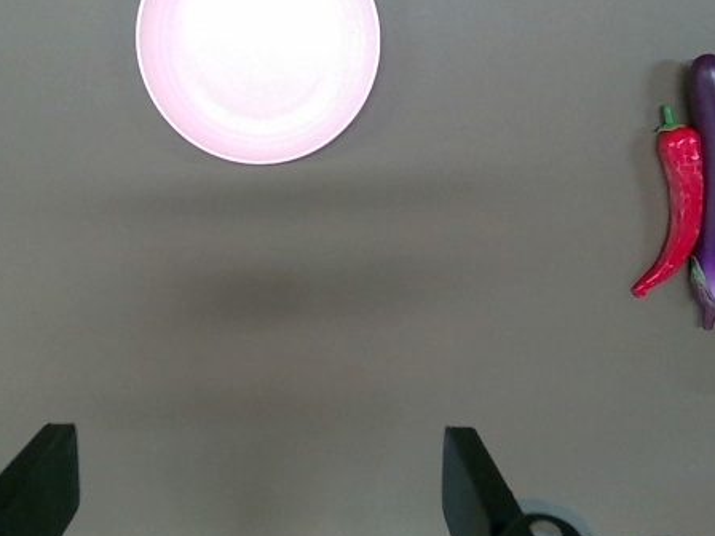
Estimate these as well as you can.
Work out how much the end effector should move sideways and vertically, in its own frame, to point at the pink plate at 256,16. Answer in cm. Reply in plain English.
To line the gripper up with the pink plate at 256,16 in its own frame, it should move 2.8 centimetres left and 18.7 centimetres up.
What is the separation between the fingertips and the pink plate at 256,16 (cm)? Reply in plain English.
The gap between the jaw tips and the pink plate at 256,16 is about 40.7 centimetres.
